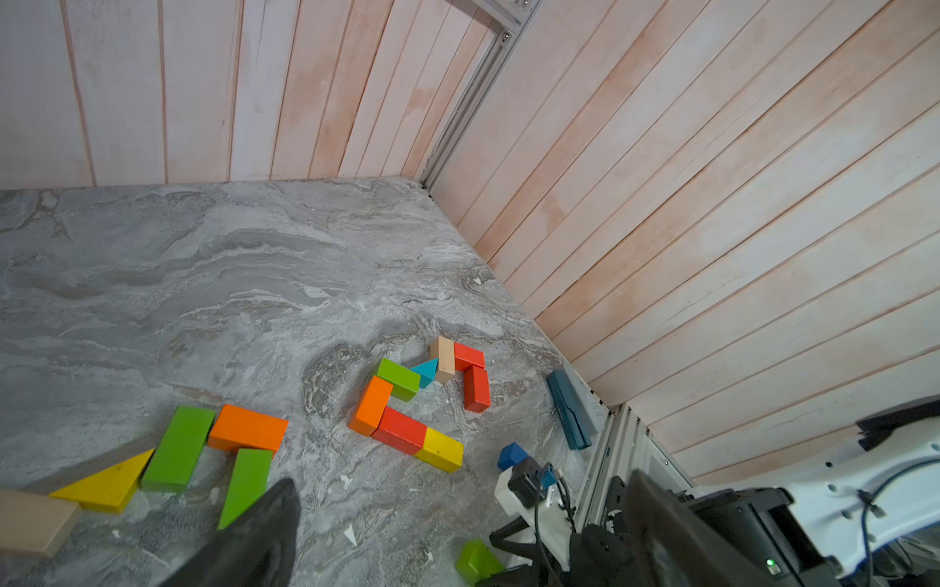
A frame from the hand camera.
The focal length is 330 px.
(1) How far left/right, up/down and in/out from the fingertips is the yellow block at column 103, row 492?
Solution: left: 10.4 inches, down: 5.5 inches, forward: 3.7 inches
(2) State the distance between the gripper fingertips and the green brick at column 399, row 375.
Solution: approximately 13.9 inches
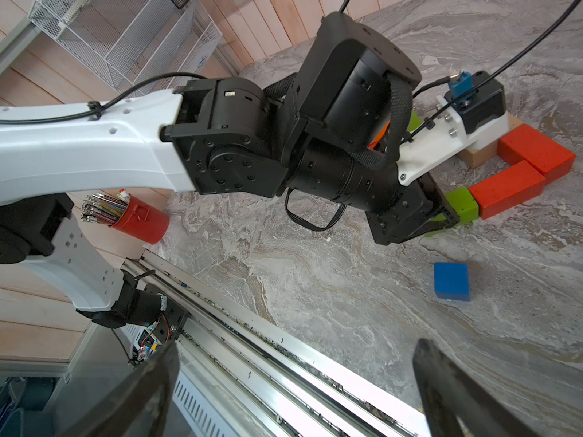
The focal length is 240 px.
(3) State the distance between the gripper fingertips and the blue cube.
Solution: approximately 8.9 inches
